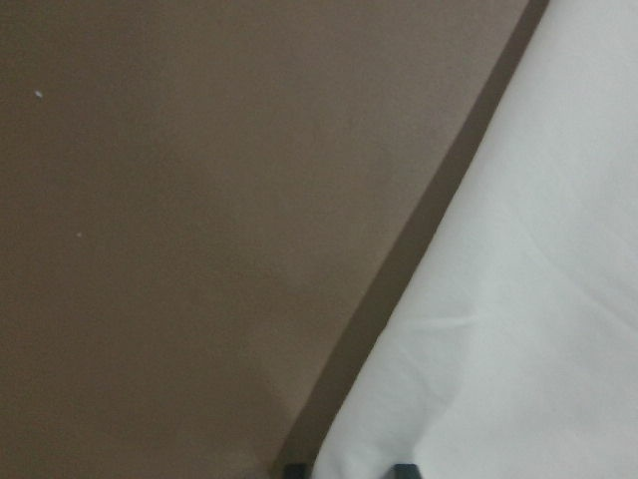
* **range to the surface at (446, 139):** 17.3 centimetres
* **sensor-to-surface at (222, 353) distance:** 15.3 centimetres
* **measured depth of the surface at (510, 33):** 18.0 centimetres
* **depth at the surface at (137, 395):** 14.7 centimetres
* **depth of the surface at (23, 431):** 13.8 centimetres
